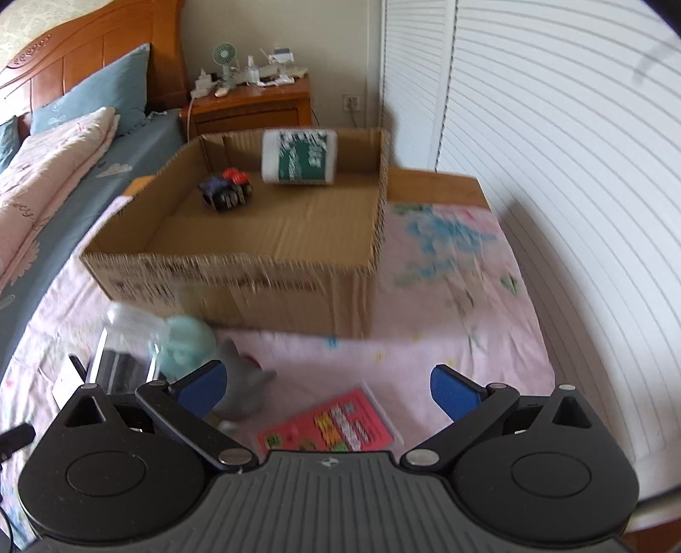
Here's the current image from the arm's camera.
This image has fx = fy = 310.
- Calculate the distance from pixel (151, 392) to the pink card pack at pixel (328, 426).
- 0.14 metres.
- distance from camera to the cardboard box at pixel (238, 277)?
- 0.20 metres.
- Which one is less deep in the scene, pixel (241, 314) or the grey shark toy at pixel (243, 383)?
- The grey shark toy at pixel (243, 383).
- Tell me how much more distant the pink card pack at pixel (328, 426) is than pixel (151, 392).
- 0.11 metres.
- Depth estimate for pixel (427, 130), please.
- 0.80 metres.
- Does the camera see pixel (140, 413) at a greater distance than pixel (247, 141)? (Y/N)
- N.
